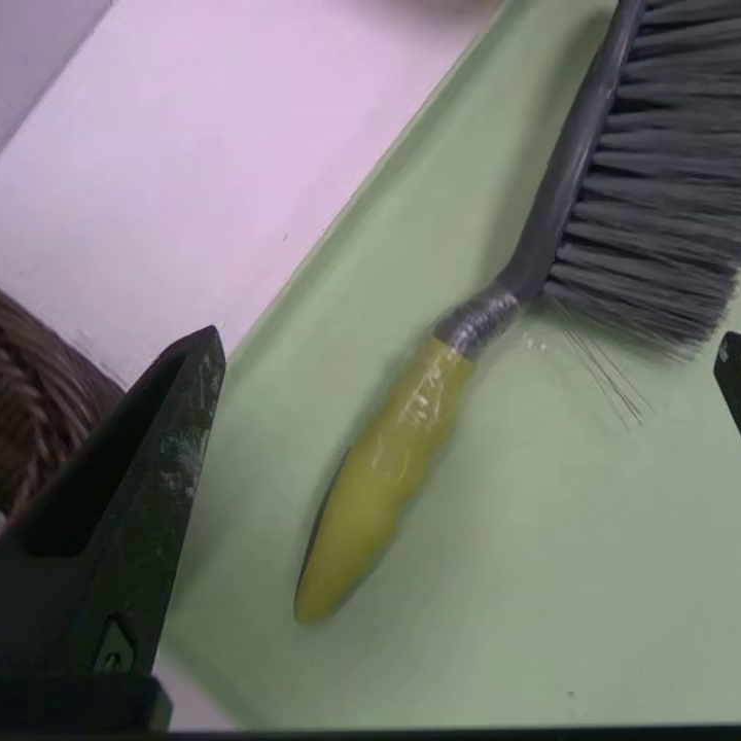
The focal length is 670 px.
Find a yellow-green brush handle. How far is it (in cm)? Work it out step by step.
Location: (402, 438)
Endpoints: (298, 621), (452, 349)
Size in pixels = √((452 - 298)² + (621 - 349)²) = 313 px
True size ≈ 11.3 cm
Depth = focal length · true size / size in pixels = 670 · 11.3 / 313 = 24.2 cm
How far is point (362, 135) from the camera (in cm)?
28.3
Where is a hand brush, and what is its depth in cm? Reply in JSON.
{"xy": [654, 199], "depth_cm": 21.5}
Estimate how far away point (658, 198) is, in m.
0.215
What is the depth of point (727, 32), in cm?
20.9
